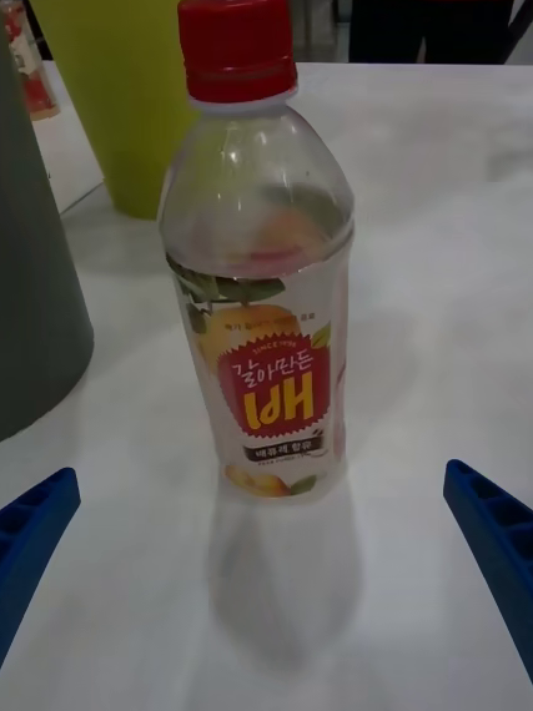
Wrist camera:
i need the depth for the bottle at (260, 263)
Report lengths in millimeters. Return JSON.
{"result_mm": 146}
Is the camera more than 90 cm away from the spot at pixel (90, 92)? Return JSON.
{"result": false}
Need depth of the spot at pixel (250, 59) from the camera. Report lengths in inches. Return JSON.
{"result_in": 4.8}
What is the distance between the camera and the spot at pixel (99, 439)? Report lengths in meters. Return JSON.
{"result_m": 0.287}
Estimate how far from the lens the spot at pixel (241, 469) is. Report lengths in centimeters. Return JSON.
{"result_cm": 22.6}
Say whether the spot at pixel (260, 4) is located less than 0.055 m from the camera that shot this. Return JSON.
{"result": false}
